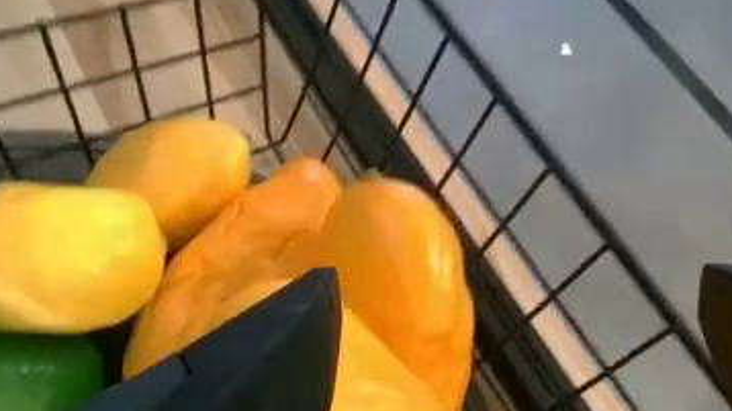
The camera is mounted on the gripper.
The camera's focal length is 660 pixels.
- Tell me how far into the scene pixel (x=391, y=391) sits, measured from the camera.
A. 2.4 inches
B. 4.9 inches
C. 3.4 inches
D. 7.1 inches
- D
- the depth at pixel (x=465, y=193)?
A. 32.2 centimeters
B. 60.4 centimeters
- A
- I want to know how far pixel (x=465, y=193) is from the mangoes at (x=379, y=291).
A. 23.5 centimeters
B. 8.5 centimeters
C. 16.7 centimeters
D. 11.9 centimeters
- D
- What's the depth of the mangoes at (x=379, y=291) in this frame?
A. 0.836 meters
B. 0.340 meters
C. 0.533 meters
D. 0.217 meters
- D
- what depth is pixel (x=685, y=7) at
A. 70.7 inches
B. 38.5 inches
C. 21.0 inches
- A
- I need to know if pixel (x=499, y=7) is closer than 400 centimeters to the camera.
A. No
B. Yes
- B
